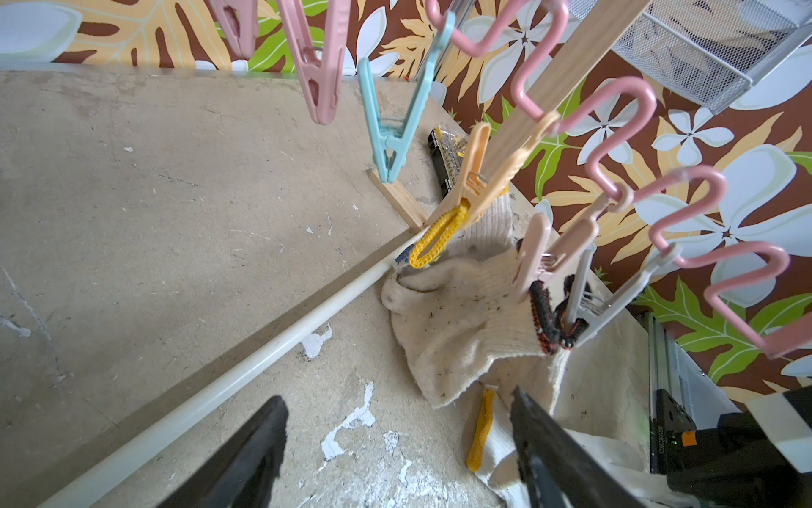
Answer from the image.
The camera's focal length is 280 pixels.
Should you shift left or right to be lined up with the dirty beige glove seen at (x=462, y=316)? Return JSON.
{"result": "right"}
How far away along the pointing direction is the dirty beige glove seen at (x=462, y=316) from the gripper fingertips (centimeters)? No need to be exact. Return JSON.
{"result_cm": 11}
